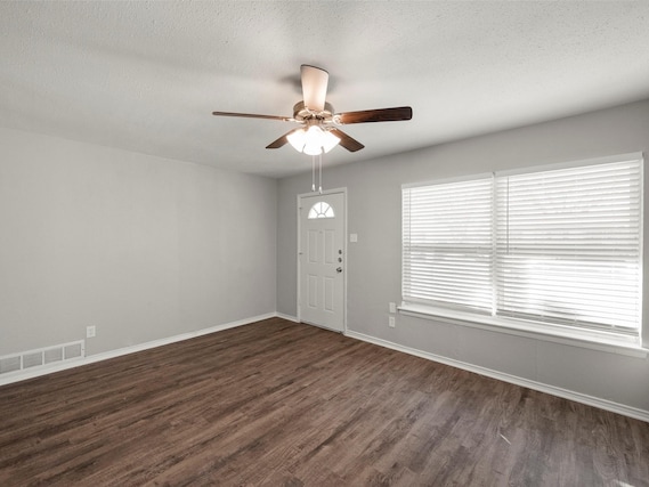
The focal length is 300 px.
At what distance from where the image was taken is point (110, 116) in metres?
2.60

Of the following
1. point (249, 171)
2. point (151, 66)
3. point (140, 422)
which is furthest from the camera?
point (249, 171)

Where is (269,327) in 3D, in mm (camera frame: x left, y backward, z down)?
(831, -4595, 1293)

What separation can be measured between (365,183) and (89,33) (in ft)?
9.97

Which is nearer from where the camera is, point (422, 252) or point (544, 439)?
point (544, 439)

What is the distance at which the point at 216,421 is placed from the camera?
2272 millimetres

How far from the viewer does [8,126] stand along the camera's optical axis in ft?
9.22

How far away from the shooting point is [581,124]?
249cm

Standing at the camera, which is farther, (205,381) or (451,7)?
(205,381)

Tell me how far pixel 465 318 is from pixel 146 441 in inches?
115

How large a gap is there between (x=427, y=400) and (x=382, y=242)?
1899mm

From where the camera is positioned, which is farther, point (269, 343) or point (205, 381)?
point (269, 343)

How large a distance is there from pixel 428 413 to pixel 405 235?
1.94 meters

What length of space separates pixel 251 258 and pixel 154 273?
1.45m

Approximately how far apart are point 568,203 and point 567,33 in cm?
153

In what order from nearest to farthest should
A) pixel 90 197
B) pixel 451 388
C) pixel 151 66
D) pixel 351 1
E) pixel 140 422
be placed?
pixel 351 1 → pixel 151 66 → pixel 140 422 → pixel 451 388 → pixel 90 197

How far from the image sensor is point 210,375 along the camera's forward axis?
3029 mm

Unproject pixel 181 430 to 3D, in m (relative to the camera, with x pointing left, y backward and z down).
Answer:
(1.02, -2.16, 1.34)

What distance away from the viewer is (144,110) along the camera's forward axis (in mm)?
2462

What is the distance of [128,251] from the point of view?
3637mm

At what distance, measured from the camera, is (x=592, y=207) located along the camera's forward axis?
96.3 inches

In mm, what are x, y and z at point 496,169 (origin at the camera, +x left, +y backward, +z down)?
(-1702, -2926, -730)

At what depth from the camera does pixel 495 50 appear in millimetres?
1669
